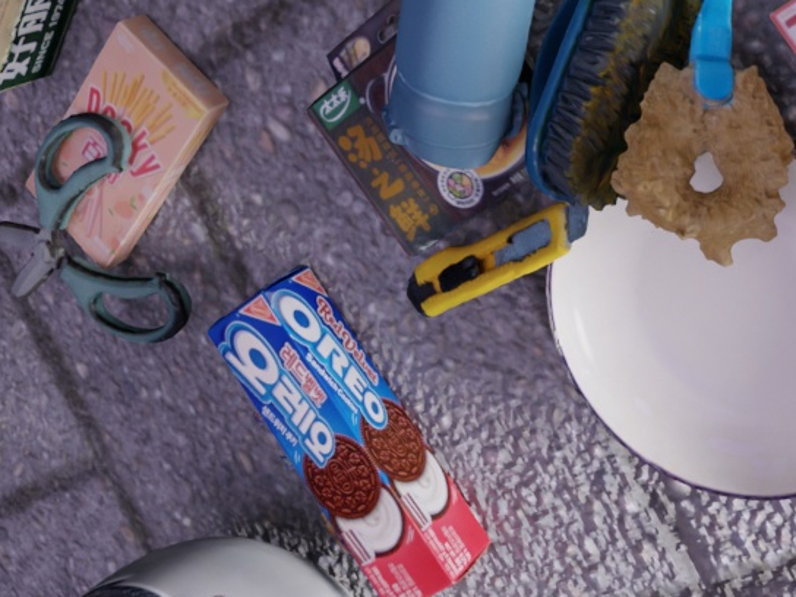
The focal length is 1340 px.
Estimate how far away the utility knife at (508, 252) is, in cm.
72.6
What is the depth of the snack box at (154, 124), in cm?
86.8
